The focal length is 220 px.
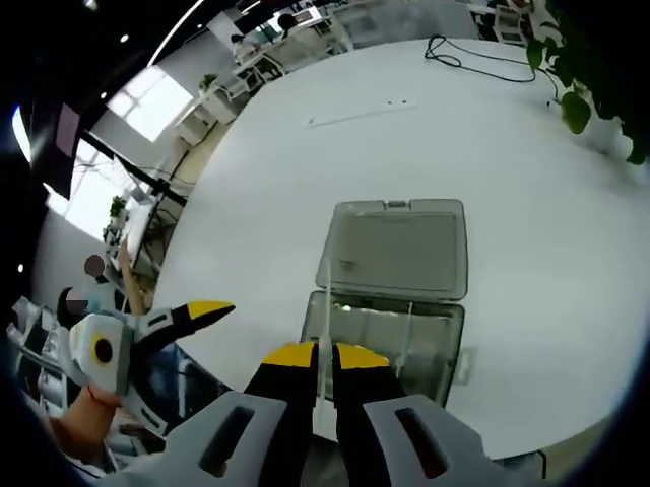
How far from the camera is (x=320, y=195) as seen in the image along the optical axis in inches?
13.54

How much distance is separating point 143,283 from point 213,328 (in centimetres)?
277.7

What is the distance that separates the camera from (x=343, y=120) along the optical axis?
15.99 inches

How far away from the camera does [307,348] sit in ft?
0.337

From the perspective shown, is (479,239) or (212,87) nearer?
(479,239)

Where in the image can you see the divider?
(325, 340)

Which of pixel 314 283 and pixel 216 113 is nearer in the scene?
pixel 314 283

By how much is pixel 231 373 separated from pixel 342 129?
0.504 m

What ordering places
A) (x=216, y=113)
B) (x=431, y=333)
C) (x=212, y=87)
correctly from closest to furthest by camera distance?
(x=431, y=333)
(x=212, y=87)
(x=216, y=113)

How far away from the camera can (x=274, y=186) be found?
412 mm

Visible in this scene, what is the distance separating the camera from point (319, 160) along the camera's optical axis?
382 mm

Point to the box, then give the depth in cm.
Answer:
(391, 249), 23.1 cm

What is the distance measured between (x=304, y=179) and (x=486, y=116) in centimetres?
37.5

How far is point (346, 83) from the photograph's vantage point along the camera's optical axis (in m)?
0.484

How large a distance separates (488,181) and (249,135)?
0.665 meters

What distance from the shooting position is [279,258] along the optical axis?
33.1 centimetres

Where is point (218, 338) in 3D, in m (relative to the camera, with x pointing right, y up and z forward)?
(-0.193, -0.163, 0.329)

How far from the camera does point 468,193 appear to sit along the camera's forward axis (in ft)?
0.761

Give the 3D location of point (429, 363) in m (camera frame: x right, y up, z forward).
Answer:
(0.108, -0.122, 0.183)
